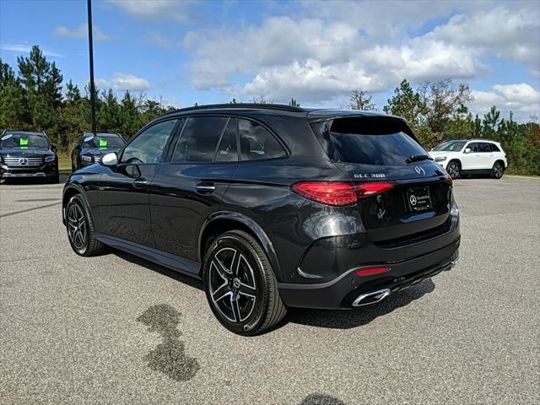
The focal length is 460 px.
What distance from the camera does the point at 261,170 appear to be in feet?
10.9

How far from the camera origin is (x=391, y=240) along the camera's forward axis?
3125 millimetres

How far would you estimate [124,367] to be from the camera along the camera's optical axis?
2926mm

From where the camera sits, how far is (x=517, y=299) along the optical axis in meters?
4.25

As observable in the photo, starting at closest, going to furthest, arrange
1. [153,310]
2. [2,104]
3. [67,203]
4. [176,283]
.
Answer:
[153,310] < [176,283] < [67,203] < [2,104]

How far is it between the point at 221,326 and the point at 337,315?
0.98 metres

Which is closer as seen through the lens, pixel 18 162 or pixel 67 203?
pixel 67 203

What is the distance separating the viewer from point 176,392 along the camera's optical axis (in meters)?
2.65

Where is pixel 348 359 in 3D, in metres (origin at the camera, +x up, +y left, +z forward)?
(-1.05, -0.53, 3.07)

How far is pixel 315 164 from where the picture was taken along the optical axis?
3.06m

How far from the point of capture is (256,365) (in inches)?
117

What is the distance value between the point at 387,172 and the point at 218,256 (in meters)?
1.42

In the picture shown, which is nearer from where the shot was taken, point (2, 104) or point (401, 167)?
point (401, 167)

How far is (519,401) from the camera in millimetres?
2586

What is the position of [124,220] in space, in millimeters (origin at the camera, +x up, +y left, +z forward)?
(-187, 1503, 4703)

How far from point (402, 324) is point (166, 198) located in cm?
225

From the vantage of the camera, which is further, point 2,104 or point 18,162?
point 2,104

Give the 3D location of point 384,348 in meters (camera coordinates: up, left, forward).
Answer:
(-1.03, -0.81, 3.21)

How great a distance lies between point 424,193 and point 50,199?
9.97 meters

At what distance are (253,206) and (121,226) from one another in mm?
2131

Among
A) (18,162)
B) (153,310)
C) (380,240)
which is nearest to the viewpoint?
(380,240)

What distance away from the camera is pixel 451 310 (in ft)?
12.9

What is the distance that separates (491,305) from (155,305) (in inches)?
118
